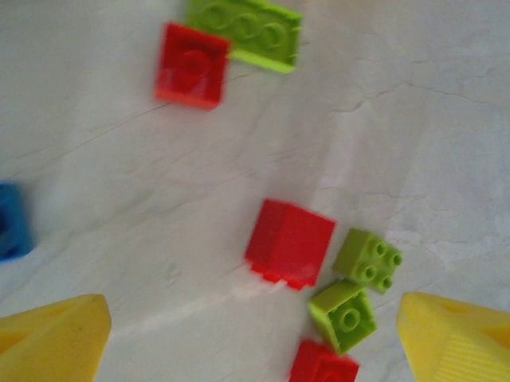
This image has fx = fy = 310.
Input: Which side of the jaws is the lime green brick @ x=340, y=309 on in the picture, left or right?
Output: right
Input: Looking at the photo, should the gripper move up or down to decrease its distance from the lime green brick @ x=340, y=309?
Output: down
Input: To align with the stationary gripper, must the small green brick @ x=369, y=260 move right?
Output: no
